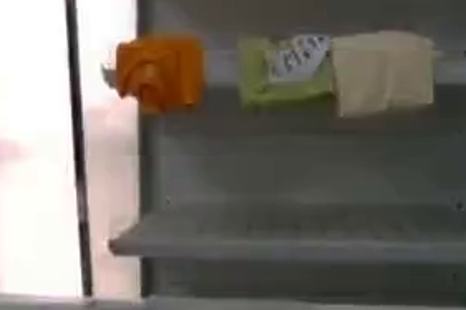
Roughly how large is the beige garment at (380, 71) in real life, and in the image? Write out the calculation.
Actual span ≈ 18.9 cm
Edge pixels: (336, 77), (433, 66)
Span in the image = √((433 - 336)² + (77 - 66)²) = 98 px
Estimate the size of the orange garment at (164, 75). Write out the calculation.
Actual span ≈ 17.7 cm
Edge pixels: (118, 75), (203, 75)
Span in the image = 203 - 118 = 85 px
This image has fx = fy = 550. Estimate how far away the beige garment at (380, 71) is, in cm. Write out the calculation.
Distance = focal length × actual span / span in the image = 550 × 18.9 / 98 = 106.1 cm
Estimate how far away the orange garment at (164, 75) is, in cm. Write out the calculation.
Distance = focal length × actual span / span in the image = 550 × 17.7 / 85 = 114.5 cm
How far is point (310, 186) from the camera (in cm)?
150.7
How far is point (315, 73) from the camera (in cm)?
108.5
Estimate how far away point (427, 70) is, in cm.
106.5
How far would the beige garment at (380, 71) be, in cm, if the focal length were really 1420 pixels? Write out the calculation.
Distance = focal length × actual span / span in the image = 1420 × 18.9 / 98 = 273.9 cm
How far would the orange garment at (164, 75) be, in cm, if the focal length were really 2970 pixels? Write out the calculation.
Distance = focal length × actual span / span in the image = 2970 × 17.7 / 85 = 618.5 cm
